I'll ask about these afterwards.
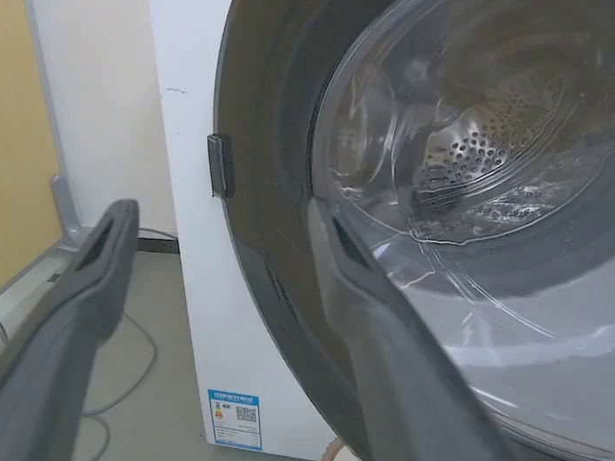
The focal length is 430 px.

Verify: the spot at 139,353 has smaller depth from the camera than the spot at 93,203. Yes
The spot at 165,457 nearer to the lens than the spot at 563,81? No
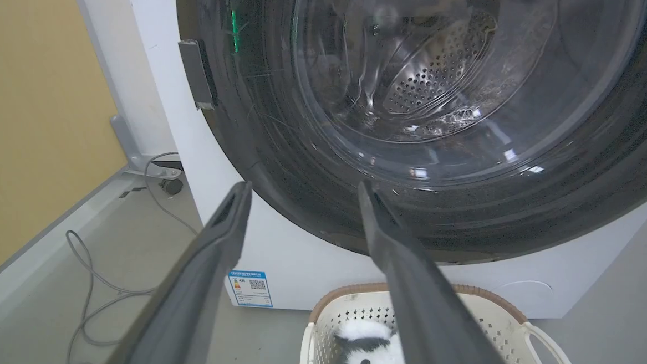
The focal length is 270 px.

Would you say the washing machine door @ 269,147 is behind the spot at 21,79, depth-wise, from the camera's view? No
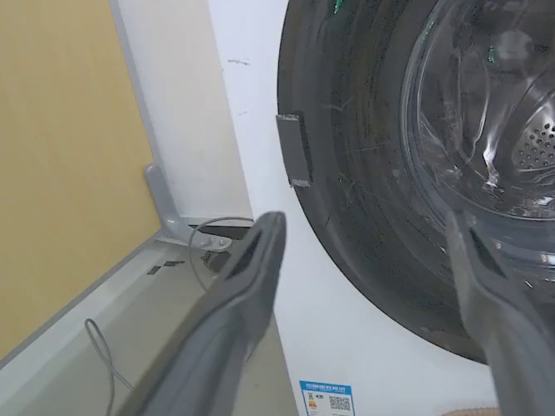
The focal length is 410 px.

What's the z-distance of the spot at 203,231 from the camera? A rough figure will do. 119 centimetres
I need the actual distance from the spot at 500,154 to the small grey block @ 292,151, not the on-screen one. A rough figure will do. 20 centimetres
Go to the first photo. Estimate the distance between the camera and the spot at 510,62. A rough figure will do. 39 centimetres
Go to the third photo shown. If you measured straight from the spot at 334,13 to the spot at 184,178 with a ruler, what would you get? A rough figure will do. 91 centimetres
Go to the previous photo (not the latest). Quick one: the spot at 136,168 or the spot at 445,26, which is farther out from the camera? The spot at 136,168
